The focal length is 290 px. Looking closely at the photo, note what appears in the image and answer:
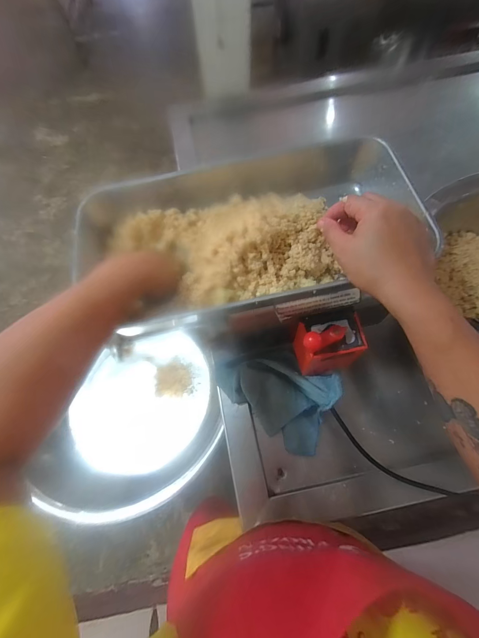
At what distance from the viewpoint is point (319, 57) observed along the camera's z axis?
4.980ft

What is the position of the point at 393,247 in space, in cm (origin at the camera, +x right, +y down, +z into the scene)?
(13.5, -6.2, 25.5)

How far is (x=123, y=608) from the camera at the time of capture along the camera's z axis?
103.3 centimetres

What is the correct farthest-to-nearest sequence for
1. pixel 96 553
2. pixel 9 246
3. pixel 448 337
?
pixel 9 246, pixel 96 553, pixel 448 337

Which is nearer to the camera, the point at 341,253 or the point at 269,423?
the point at 341,253

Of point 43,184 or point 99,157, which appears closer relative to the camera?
point 43,184

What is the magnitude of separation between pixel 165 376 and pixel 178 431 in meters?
0.236

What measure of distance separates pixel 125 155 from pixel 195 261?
213.6cm

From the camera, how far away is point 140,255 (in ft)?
1.039

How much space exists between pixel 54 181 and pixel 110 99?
2.879 ft

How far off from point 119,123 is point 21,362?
8.336 feet

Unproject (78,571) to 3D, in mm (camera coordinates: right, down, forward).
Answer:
(-593, 930, 1069)

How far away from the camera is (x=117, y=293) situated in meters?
0.274

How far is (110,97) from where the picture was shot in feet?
7.155

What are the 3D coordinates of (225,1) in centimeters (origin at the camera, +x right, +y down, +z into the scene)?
(-7.1, -156.4, 143.4)

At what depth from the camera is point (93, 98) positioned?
2.156 meters

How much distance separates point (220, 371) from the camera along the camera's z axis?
0.514 metres

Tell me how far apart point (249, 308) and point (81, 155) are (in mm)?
2285

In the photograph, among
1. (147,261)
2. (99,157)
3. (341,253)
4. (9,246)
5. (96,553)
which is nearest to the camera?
(341,253)

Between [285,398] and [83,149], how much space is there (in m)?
2.350

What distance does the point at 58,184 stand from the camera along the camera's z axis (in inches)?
71.66

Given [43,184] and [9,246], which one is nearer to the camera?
[9,246]

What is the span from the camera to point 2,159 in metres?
1.730
